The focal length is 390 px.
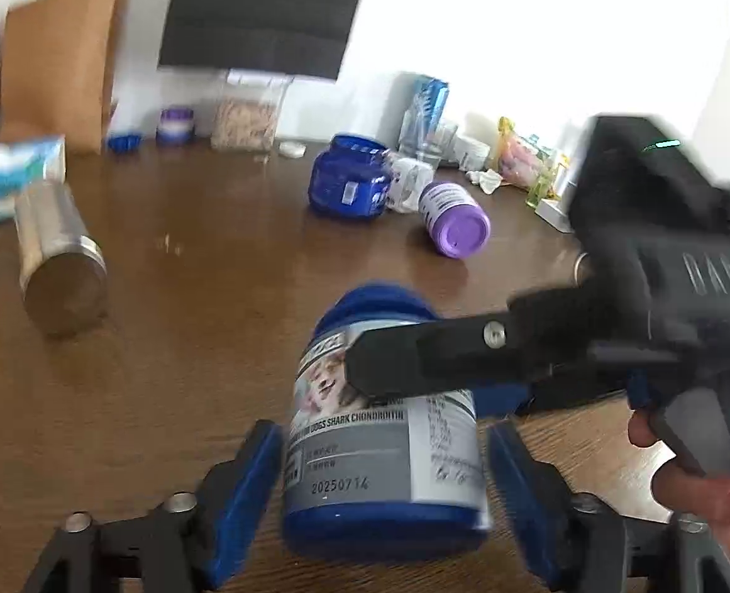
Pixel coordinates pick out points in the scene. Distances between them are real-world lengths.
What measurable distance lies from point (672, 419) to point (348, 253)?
0.986 feet

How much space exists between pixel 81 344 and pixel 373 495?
8.64 inches

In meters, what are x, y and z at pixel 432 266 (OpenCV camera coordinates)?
(0.067, -0.030, 0.383)

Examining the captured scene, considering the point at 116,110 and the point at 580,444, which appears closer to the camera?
the point at 580,444

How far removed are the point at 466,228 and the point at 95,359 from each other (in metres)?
0.348

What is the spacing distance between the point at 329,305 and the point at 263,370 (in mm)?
83

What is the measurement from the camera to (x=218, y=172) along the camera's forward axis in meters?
0.448

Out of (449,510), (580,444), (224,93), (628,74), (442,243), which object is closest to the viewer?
(449,510)

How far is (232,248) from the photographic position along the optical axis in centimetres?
32.2

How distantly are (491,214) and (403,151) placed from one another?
0.167 meters

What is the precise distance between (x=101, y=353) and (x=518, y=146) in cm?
78.0

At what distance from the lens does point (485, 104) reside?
2.350 ft

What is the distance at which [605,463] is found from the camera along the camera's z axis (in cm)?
22.7

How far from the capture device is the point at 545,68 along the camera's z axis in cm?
68.9

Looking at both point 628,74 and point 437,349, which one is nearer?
point 437,349

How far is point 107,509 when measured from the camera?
132 millimetres

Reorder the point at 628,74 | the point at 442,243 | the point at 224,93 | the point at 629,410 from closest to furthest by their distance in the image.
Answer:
the point at 629,410
the point at 442,243
the point at 224,93
the point at 628,74

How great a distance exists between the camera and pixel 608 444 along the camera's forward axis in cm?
24.3

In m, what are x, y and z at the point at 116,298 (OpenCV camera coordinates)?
(-0.180, -0.002, 0.240)

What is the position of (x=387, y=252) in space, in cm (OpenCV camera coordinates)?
(2.1, -4.3, 38.0)

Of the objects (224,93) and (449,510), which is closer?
(449,510)

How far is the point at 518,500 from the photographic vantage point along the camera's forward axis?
80 millimetres

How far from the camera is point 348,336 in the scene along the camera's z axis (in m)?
0.129
